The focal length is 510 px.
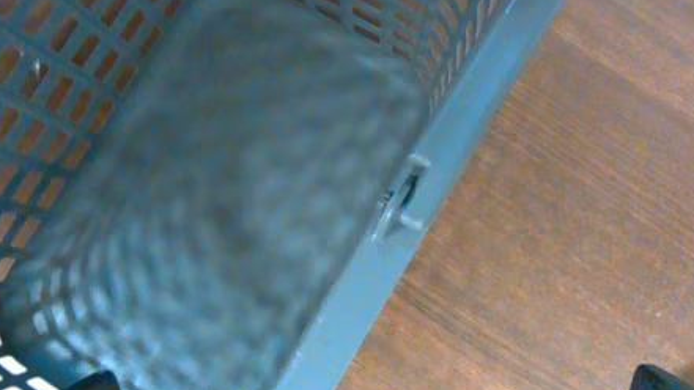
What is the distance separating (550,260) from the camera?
1.378 feet

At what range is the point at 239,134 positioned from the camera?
429mm

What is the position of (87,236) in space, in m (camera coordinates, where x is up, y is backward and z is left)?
(-0.035, -0.430, 0.212)

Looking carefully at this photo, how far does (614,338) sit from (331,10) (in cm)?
35.3

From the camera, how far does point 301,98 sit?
42.7 centimetres

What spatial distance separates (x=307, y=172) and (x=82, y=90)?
0.179 m

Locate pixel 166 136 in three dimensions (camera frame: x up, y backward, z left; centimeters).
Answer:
(4.8, -43.6, 14.9)

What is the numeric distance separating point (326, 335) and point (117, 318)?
0.324 metres

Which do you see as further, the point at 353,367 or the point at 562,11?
the point at 562,11

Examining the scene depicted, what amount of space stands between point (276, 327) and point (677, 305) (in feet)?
1.085

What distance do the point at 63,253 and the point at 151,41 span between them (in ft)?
0.620

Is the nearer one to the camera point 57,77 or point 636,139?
point 57,77

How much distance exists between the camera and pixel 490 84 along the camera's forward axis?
6.12 inches

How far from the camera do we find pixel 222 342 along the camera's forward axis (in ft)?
1.338

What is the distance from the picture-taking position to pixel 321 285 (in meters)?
0.405

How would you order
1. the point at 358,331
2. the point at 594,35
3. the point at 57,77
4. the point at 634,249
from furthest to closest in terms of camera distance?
1. the point at 594,35
2. the point at 634,249
3. the point at 57,77
4. the point at 358,331

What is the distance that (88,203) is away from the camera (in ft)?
1.420

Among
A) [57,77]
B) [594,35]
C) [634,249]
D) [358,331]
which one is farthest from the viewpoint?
[594,35]

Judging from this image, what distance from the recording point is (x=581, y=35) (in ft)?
1.478

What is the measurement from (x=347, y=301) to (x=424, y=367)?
0.952ft

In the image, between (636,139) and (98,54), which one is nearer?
(98,54)

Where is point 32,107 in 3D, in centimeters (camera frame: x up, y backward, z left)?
(6.0, -36.7, 21.6)

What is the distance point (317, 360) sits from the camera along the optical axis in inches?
6.08
